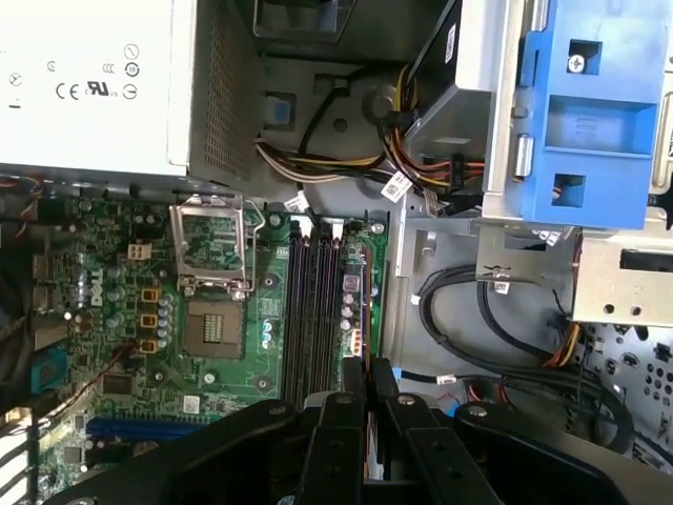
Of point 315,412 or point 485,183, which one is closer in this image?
point 315,412

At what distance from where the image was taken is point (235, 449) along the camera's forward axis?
9.4 cm

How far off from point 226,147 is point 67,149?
0.228ft

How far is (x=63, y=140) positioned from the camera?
0.145 meters

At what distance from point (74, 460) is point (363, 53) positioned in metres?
0.354

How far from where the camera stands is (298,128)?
0.968ft

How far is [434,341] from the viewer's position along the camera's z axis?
317 millimetres

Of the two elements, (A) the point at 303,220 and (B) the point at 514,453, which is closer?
(B) the point at 514,453

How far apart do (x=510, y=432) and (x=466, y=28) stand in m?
0.129

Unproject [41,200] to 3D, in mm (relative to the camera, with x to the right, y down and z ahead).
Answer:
(-191, -37, 266)

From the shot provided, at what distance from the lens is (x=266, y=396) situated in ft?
0.997

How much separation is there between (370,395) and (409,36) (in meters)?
0.190

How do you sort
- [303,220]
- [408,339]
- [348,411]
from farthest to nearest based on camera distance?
[408,339] > [303,220] > [348,411]

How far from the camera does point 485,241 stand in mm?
252

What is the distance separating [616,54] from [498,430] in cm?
12.6

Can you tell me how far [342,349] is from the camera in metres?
0.295

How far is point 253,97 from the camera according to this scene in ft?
0.836

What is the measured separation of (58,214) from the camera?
0.916 ft

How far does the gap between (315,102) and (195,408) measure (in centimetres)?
23.8

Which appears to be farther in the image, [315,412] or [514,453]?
[315,412]

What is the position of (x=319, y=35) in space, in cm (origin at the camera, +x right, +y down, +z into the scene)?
(-0.7, -7.9, 14.7)

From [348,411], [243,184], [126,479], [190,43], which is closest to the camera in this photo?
[126,479]

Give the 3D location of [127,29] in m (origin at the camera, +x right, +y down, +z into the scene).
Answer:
(-0.073, -0.079, 0.142)
